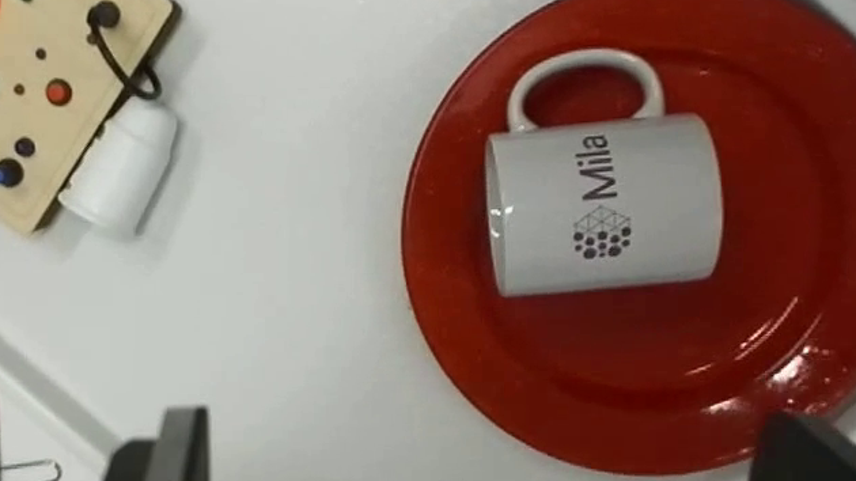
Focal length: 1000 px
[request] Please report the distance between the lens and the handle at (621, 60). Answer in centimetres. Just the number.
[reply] 49.8
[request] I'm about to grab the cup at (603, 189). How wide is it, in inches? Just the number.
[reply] 4.0
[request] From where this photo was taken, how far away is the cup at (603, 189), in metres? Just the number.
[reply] 0.452
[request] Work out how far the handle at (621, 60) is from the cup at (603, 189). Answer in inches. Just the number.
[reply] 3.5
